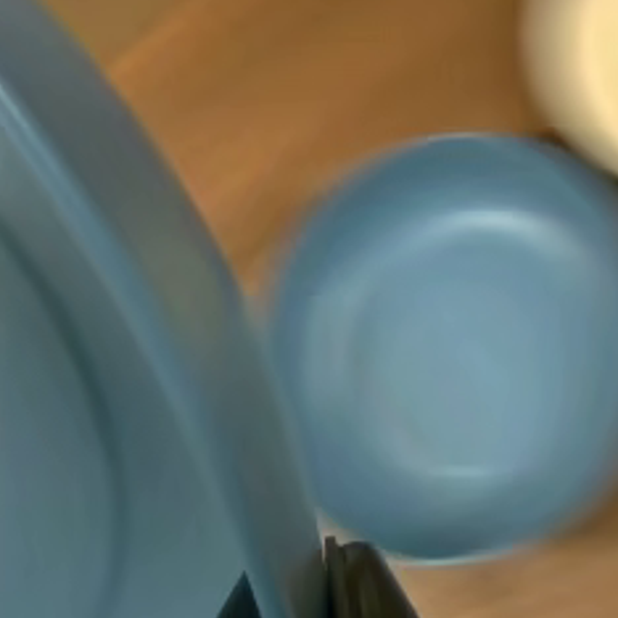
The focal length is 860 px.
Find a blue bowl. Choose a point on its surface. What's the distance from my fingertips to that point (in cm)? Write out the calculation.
Where the fingertips would meet: pixel (333, 575), depth ≈ 9.5 cm
Blue bowl: pixel (468, 331), depth ≈ 43.0 cm
Forward = object depth - fingertip depth = 43.0 - 9.5 = 33.5 cm
Right of the fingertips ≈ 6.7 cm
Down from the fingertips ≈ 0.1 cm
Total distance = √(forward² + right² + down²) = √(33.5² + 6.7² + 0.1²) = 34.2 cm
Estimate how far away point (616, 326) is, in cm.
39.0
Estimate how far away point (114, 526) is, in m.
0.112
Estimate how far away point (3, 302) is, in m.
0.108
